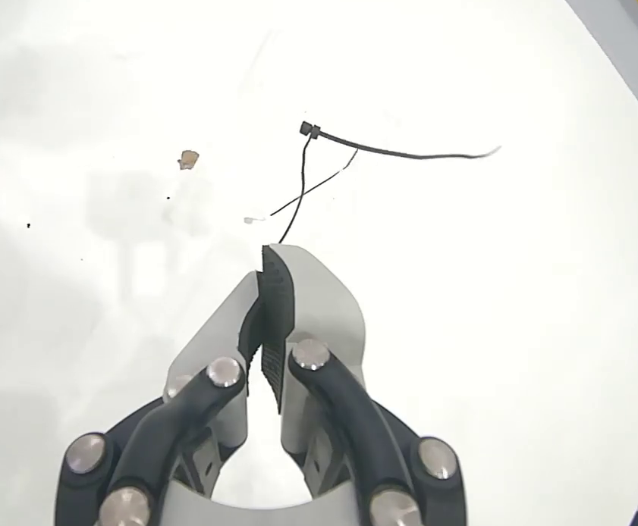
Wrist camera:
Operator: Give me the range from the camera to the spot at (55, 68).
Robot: Estimated at 18.2 centimeters.
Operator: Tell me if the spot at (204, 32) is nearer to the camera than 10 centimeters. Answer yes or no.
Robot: no
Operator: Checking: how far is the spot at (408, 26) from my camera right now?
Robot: About 27.9 centimeters.
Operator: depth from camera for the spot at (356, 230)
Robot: Close to 26.3 centimeters.
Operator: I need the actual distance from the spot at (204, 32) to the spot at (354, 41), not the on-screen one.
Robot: Somewhere around 10.9 centimeters.
